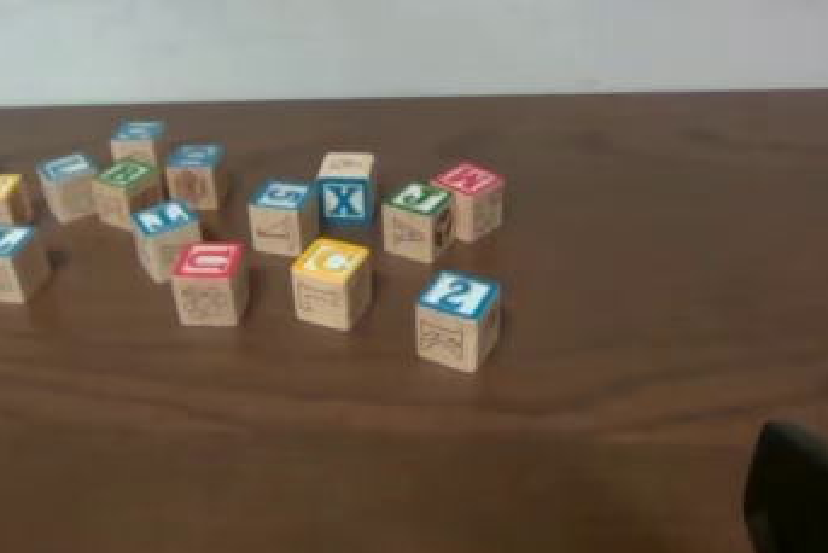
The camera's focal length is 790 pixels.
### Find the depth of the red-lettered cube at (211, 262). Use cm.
38

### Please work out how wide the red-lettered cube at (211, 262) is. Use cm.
4

